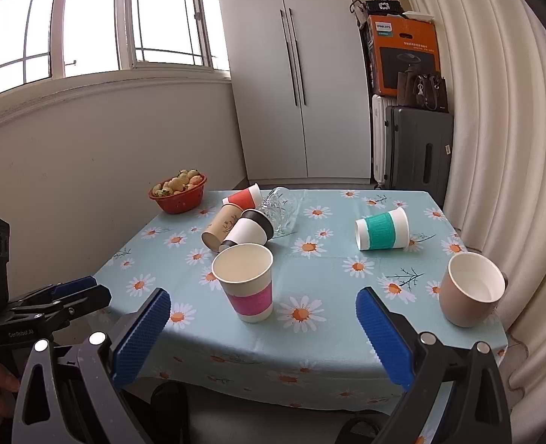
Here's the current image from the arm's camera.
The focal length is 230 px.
Work out how far the red-sleeved cup seen at (243, 197) is from the teal-sleeved cup seen at (381, 228). In millimetres, please.
313mm.
distance camera the spot at pixel (382, 295)
In millimetres, please.
304mm.
Depth of the teal-sleeved cup seen at (381, 228) minus depth of the spot at pixel (205, 338)? In millimetres, please.
85mm.
Quick one: depth of the spot at pixel (421, 250)? In millimetres, please.
371mm.
What is the distance between the camera and the pink-sleeved paper cup seen at (246, 281)? In millimetres, please.
246mm.
What depth would a depth sensor at the camera report for the daisy tablecloth seen at (332, 338)? In millimetres, please.
259mm.
I need to know: is the tan cup seen at (220, 225) nearer the camera than the red-sleeved cup seen at (243, 197) is? Reply YES or NO.
YES.
Is the spot at pixel (185, 38) nearer the camera than the spot at pixel (132, 281) is? Reply YES or NO.
NO.
